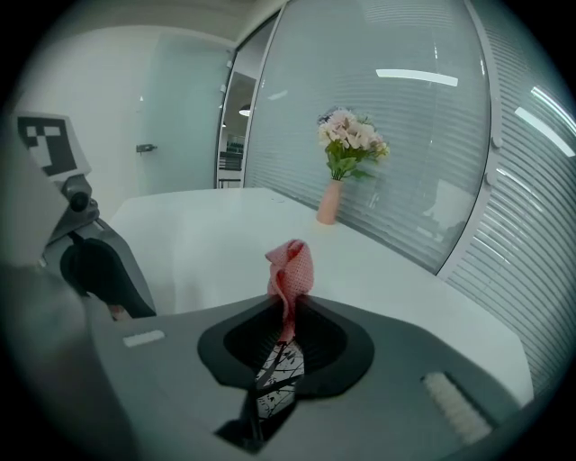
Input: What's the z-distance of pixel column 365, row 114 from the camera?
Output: 30.2 centimetres
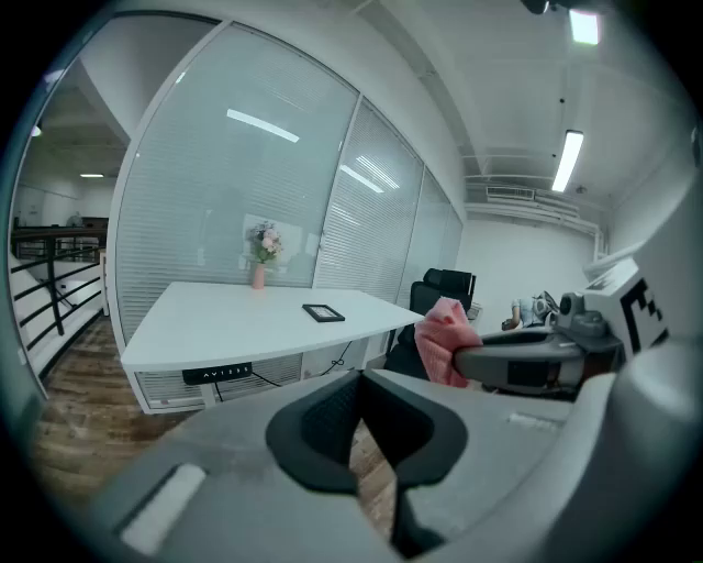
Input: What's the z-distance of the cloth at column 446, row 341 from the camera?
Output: 12.9 centimetres
